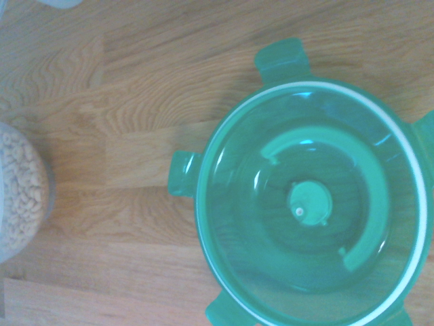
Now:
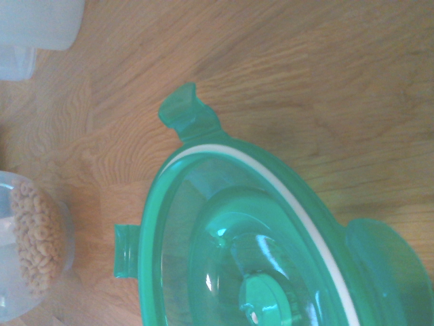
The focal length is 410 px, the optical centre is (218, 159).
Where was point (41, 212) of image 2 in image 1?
[32, 160]
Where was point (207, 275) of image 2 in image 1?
[254, 188]
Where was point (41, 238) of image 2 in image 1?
[37, 183]
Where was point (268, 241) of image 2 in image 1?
[320, 155]
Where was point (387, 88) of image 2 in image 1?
[418, 55]
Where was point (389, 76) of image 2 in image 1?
[420, 49]
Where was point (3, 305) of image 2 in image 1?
out of view
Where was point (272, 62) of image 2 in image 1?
[330, 36]
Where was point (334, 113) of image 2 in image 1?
[379, 70]
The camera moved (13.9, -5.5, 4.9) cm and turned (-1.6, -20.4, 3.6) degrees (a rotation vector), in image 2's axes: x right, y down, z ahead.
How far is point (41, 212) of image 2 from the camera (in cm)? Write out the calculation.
Same point in image 1: (32, 160)
Lens distortion: small
Without the rotation = (32, 160) rotated by (1.6, 20.4, -3.6) degrees = (189, 155)
Disparity in x = 189 - 41 = 148 px
Pixels from centre = 189 - 218 = -29 px
Depth = (focal length · move right - pixels from centre · move ahead) / disparity = (410 · 13.9 - (-29) · 4.9) / 148 = (5699 - (-142.1)) / 148 = 5841.1 / 148 = 39.5 cm
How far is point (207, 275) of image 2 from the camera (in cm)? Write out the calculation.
Same point in image 1: (254, 188)
Lens distortion: small
Without the rotation = (254, 188) rotated by (1.6, 20.4, -3.6) degrees = (414, 171)
Disparity in x = 414 - 207 = 207 px
Pixels from centre = 414 - 218 = 196 px
Depth = (focal length · move right - pixels from centre · move ahead) / disparity = (410 · 13.9 - 196 · 4.9) / 207 = (5699 - 960.4) / 207 = 4738.6 / 207 = 22.9 cm
